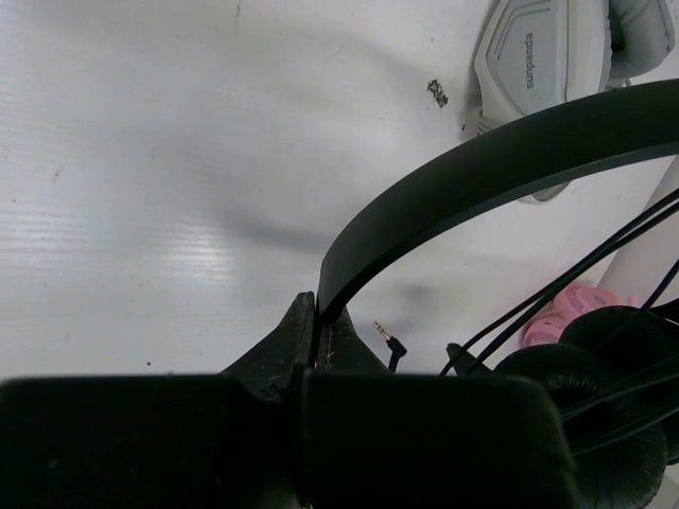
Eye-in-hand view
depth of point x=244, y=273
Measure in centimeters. 32.2
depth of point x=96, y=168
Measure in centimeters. 23.4
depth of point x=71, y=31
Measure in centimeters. 20.1
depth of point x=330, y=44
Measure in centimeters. 27.3
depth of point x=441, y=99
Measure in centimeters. 34.6
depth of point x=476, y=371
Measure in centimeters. 32.1
